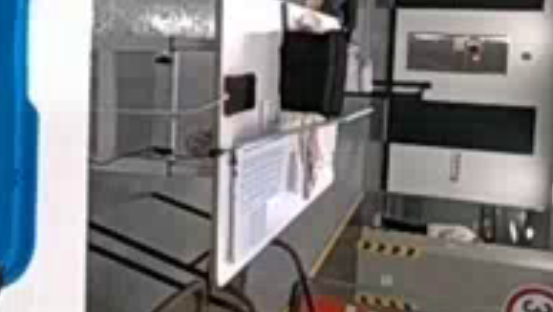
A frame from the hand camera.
Point [396, 115] is at a depth of 8.68m.
The straight-line distance between point [488, 72] and point [491, 138] is 0.89m.
As far as I can tell, point [488, 72] is 8.23m from the camera.
The real-world distance between point [396, 115] and point [256, 190] is approximately 7.52m.
Point [256, 190] is at a depth of 1.39m.
The distance separating point [342, 244] and point [230, 98] is roughly 6.95m.
The photo places point [193, 30] at a depth of 2.87m.
